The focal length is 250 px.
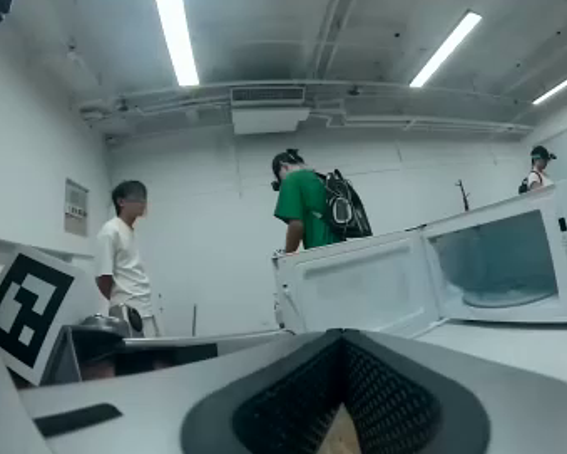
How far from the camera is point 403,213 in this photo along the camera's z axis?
352.7 cm

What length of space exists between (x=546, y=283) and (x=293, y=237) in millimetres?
1118

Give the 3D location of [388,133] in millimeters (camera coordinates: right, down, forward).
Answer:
(1707, -1573, 3766)

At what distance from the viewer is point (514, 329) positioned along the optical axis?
1.123 ft

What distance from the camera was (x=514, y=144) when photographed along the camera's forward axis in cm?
385.8

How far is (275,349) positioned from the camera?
9.4 centimetres

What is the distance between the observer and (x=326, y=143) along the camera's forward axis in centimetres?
367.1

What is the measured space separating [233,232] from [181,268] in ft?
2.703

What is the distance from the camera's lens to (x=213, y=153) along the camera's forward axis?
356.6 cm

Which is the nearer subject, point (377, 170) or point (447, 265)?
point (447, 265)

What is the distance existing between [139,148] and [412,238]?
4010mm

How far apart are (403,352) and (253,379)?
0.054m

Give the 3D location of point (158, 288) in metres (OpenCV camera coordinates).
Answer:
(-1.642, 0.797, 3.238)

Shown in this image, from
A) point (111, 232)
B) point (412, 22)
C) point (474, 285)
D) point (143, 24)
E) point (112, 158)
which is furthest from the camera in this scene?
point (112, 158)

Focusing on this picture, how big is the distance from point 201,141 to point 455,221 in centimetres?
370.2

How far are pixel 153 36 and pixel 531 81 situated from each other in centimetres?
625.6

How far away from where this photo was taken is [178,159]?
3.526 m

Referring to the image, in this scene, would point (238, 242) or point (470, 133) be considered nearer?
point (238, 242)

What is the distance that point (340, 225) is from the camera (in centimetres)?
128.2

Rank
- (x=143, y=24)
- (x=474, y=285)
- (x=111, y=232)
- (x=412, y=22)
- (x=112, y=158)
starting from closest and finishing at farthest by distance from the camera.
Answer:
1. (x=474, y=285)
2. (x=111, y=232)
3. (x=143, y=24)
4. (x=412, y=22)
5. (x=112, y=158)

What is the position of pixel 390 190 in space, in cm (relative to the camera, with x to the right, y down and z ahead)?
(162.4, -56.5, 359.1)

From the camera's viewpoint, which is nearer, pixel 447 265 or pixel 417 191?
pixel 447 265

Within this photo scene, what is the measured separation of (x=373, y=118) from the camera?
11.059ft
